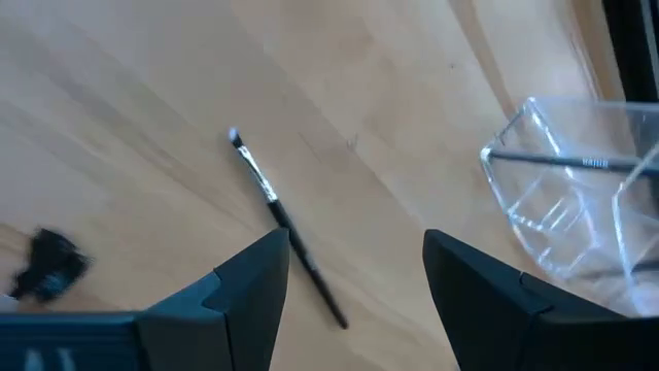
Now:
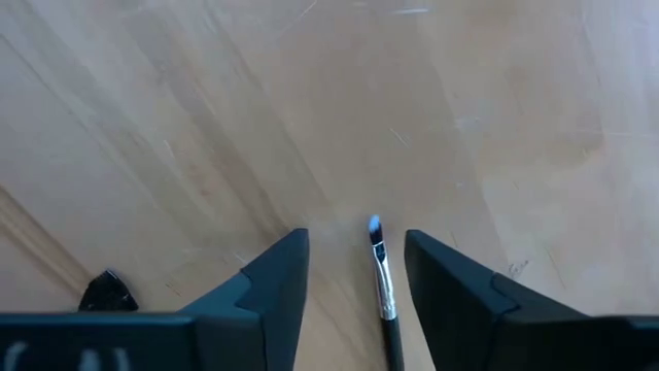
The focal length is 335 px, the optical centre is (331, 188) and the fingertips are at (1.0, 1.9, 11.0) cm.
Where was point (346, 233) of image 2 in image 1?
[214, 146]
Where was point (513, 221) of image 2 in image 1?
[334, 107]
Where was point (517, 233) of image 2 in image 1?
[342, 114]
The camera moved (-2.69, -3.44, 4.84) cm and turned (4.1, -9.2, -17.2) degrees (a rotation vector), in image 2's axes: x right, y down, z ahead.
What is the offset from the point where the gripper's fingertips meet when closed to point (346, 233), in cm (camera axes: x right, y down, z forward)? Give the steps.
Match in image 1: (214, 146)
Lens distortion: small
With the camera's turn undone = (214, 146) rotated by (-4.1, 9.2, 17.2) degrees = (285, 148)
Shift in y = 148 − 233 = -85 px
Pixels from centre = 148 − 188 = -40 px
Depth = (focal length × move down − pixels from centre × move ahead) ÷ shift = (335 × (-3.44) − (-40) × 4.84) ÷ (-85) = (-1152.4 − (-193.6)) ÷ (-85) = -958.8 ÷ (-85) = 11.3 cm
Right of the camera = (x − centre x) × depth ÷ focal length = (346 − 331) × 11.3 ÷ 335 = 0.5 cm
Down from the camera = (y − centre y) × depth ÷ focal length = (233 − 188) × 11.3 ÷ 335 = 1.5 cm
Offset = (right, down, depth) − fingertips = (0.5, 1.5, 11.3) − (1.0, 1.9, 11.0) = (-0.5, -0.4, 0.3) cm
Between the fingers? yes
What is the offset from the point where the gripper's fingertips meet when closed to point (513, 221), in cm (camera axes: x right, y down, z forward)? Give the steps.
Match in image 1: (334, 107)
Lens distortion: small
With the camera's turn undone = (334, 107) rotated by (-4.1, 9.2, 17.2) degrees = (408, 143)
Shift in x = 408 − 513 = -105 px
Pixels from centre = 408 − 331 = 77 px
Depth = (focal length × move right − pixels from centre × move ahead) ÷ shift = (335 × (-2.69) − 77 × 4.84) ÷ (-105) = (-901.15 − 372.68) ÷ (-105) = -1273.83 ÷ (-105) = 12.1 cm
Right of the camera = (x − centre x) × depth ÷ focal length = (513 − 331) × 12.1 ÷ 335 = 6.6 cm
Down from the camera = (y − centre y) × depth ÷ focal length = (221 − 188) × 12.1 ÷ 335 = 1.2 cm
Offset = (right, down, depth) − fingertips = (6.6, 1.2, 12.1) − (1.0, 1.9, 11.0) = (5.6, -0.7, 1.1) cm
Between the fingers? no
